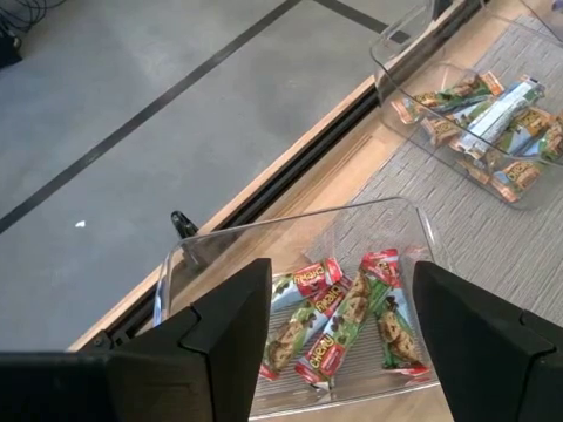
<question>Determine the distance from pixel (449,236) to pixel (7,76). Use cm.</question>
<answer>It's about 267.3 centimeters.</answer>
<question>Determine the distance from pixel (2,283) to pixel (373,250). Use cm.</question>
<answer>It's about 169.5 centimeters.</answer>
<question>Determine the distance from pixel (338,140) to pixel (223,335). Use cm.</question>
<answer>It's about 45.2 centimeters.</answer>
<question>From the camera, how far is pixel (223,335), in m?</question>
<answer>About 0.067 meters from the camera.</answer>
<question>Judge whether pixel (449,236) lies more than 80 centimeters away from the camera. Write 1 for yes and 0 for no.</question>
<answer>0</answer>
